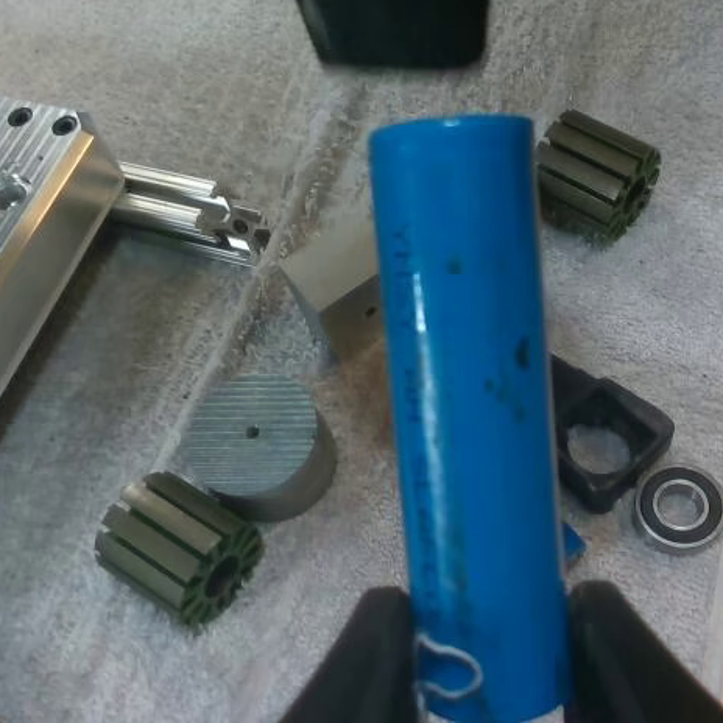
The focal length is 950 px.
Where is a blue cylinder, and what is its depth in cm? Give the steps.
Location: (452, 178)
Opposite edges: (395, 425), (551, 414)
Size in the image = sqrt((551 - 395)^2 + (425 - 414)^2) = 156 px
Actual size ≈ 1.3 cm
Depth = focal length * actual size / size in the image = 950 * 1.3 / 156 = 7.9 cm
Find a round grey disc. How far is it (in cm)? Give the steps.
Location: (259, 441)
Opposite edges: (211, 393), (316, 499)
Size in the image = sqrt((316 - 211)^2 + (499 - 393)^2) = 149 px
Actual size ≈ 5.4 cm
Depth = focal length * actual size / size in the image = 950 * 5.4 / 149 = 34.4 cm
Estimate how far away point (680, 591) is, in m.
0.318
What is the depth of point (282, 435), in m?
0.333
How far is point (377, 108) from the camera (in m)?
0.437
